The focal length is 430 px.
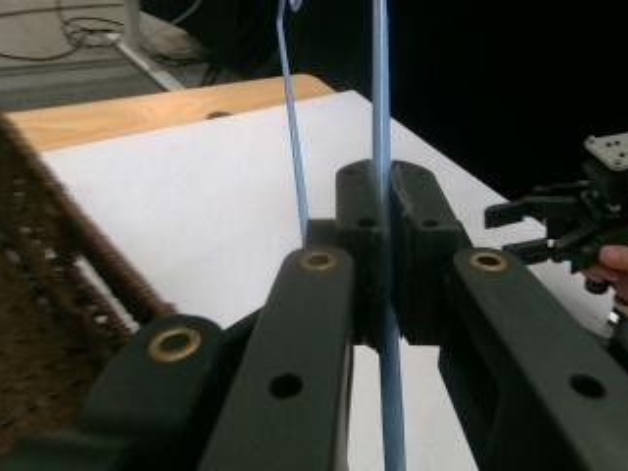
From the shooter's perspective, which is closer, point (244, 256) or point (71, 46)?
point (244, 256)

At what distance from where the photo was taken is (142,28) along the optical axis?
2.083m

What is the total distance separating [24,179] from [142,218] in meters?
0.130

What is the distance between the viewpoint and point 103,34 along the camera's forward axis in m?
1.915

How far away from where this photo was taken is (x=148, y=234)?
1.226 ft

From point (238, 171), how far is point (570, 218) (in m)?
0.344

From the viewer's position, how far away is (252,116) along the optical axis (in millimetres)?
562

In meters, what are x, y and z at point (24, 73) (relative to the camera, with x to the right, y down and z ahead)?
(-1.015, -0.571, 1.574)

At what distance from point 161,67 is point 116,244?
174.6 centimetres

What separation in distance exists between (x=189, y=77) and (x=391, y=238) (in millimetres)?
1992

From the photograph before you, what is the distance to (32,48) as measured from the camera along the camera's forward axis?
170.3 centimetres

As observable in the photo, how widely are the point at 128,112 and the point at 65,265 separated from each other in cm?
31.9

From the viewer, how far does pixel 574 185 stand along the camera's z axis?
0.408 meters

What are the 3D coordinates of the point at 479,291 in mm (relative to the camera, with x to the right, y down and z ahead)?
(28, 9, 69)

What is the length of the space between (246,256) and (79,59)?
175.7 centimetres

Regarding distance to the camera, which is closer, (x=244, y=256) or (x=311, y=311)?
(x=311, y=311)

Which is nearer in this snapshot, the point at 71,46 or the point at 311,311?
the point at 311,311

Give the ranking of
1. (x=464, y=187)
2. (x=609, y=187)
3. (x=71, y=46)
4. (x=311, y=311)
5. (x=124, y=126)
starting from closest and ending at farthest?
(x=311, y=311) → (x=609, y=187) → (x=124, y=126) → (x=464, y=187) → (x=71, y=46)

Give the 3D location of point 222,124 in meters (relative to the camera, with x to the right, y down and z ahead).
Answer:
(-0.110, -0.135, 0.528)

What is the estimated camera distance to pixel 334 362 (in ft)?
0.185

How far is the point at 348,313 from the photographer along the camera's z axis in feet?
0.218

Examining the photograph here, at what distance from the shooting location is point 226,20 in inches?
72.30

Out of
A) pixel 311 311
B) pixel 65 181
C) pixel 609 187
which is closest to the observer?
pixel 311 311
